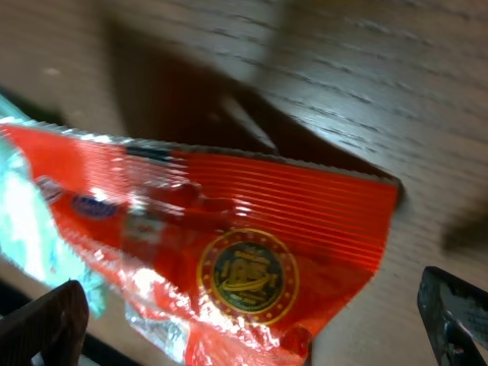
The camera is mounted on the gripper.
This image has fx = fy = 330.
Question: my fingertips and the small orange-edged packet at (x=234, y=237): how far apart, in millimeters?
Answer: 19 millimeters.

